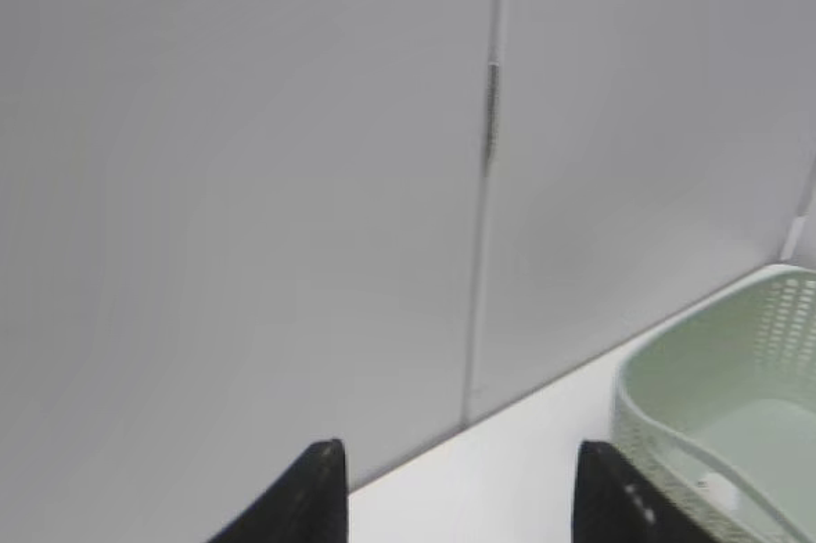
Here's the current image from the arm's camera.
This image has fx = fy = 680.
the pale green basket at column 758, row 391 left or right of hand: Right
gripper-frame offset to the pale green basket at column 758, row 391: 20.1 cm to the right; 13.8 cm down; 29.7 cm forward
